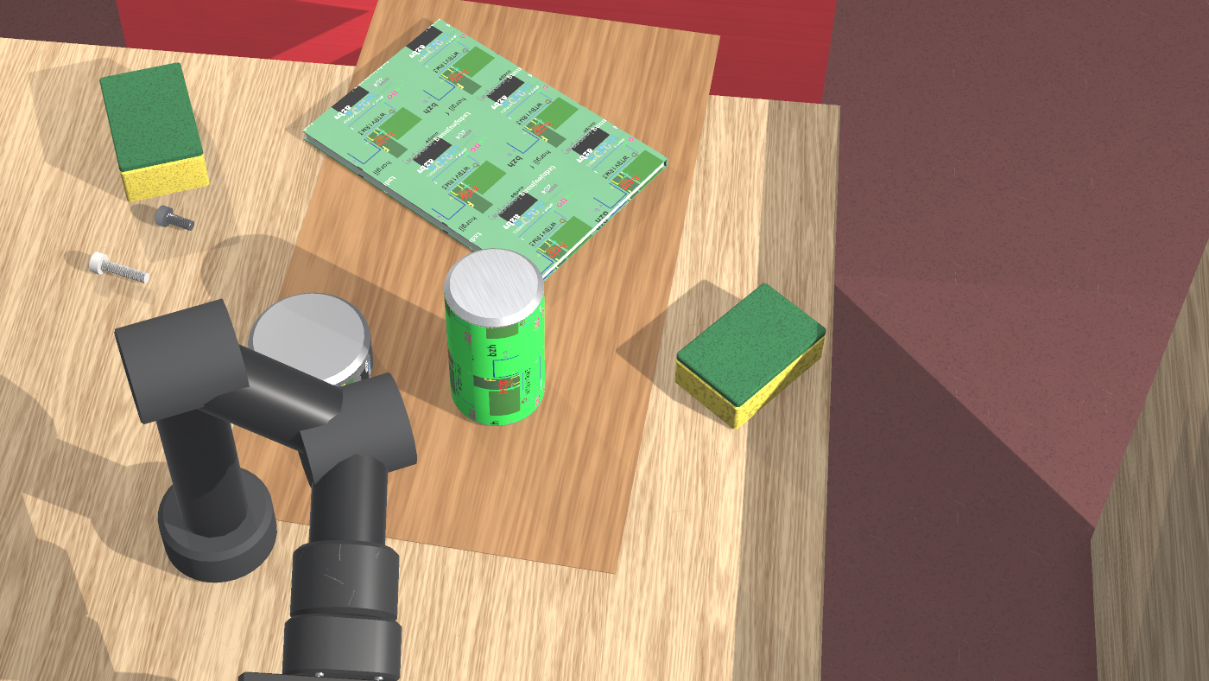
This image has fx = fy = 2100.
Distance of the can near (316, 337) from the lens?
Answer:
Roughly 1.46 metres from the viewpoint.
The sponge near (154, 131): less than 3 metres from camera?
Answer:
yep
What depth does the camera see the point at (467, 104) at?
Answer:
I'd say 1.63 metres.
distance camera the point at (977, 410)
Answer:
The depth is 2.23 metres.
Depth of the point at (370, 402) from the viewer?
Answer:
Somewhere near 1.21 metres.
Depth reading at the point at (1028, 423)?
Answer:
2.23 metres from the camera.
In this photo, does the point at (478, 247) lie less than 2.9 metres from the point the shot was taken from?
Answer:
yep
Estimate depth: the point at (619, 18).
Answer:
Somewhere near 2.05 metres.
